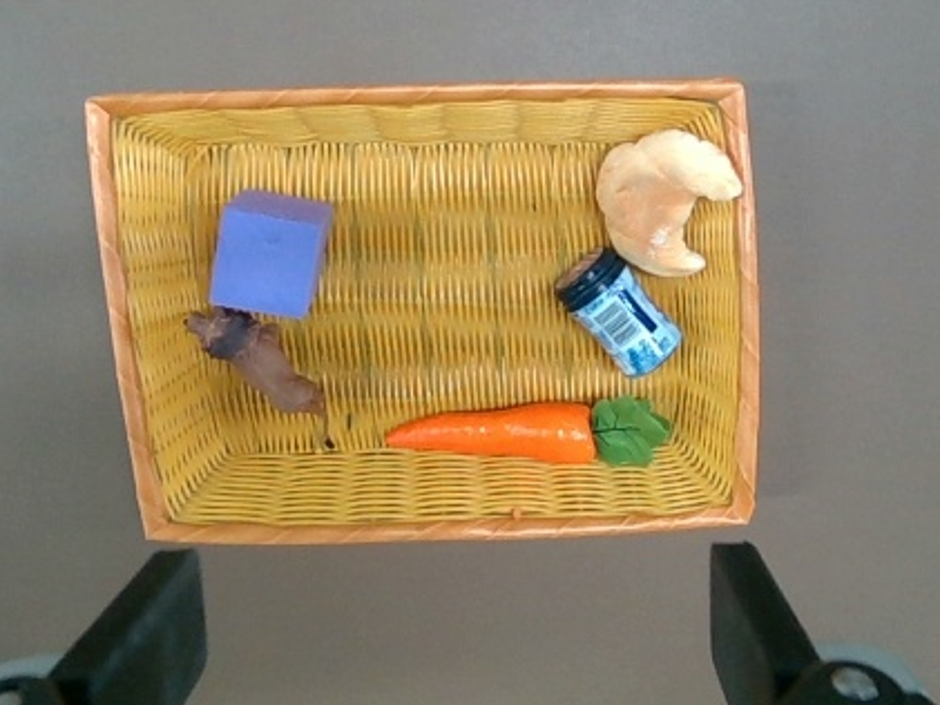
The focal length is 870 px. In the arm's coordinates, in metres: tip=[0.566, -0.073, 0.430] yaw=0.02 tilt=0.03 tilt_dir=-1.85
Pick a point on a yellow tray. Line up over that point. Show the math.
Yellow tray: at (458, 186)
Going straight down, the gripper lands at: (499, 243)
Error right in the image ≈ -0.026 m
Error up in the image ≈ 0.040 m
Image right, in the arm's axes = (cos(yaw), sin(yaw)) = (cos(0.02), sin(0.02)) = (1.000, 0.020)
Image up, in the arm's axes = (-sin(yaw), cos(yaw)) = (-0.020, 1.000)
Move = error right * image right + error up * image up = -0.026 * (1.000, 0.020) + 0.040 * (-0.020, 1.000) = (-0.027, 0.039) m
New position = tip + move = (0.566, -0.073) + (-0.027, 0.039) = (0.539, -0.034) m
Length of the move = sqrt((-0.027)^2 + 0.039^2) = 0.047 m
Lined up before moving (within 0.02 m)? 0.047 >= 0.02, so no
